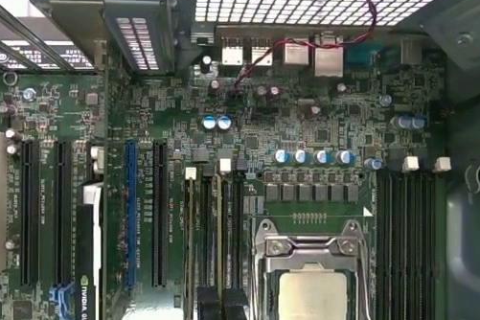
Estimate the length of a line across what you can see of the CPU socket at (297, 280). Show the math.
Actual size ≈ 7.4 cm
Opposite edges: (251, 280), (368, 282)
Size in the image = √((368 - 251)² + (282 - 280)²) = 117 px
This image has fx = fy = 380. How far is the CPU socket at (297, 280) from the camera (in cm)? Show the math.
Distance = focal length · actual size / size in the image = 380 · 7.4 / 117 = 24.0 cm
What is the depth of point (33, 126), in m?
0.24
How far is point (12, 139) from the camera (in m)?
0.23
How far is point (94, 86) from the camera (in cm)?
24.1
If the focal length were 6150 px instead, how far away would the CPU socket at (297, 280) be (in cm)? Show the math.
Distance = focal length · actual size / size in the image = 6150 · 7.4 / 117 = 389.0 cm
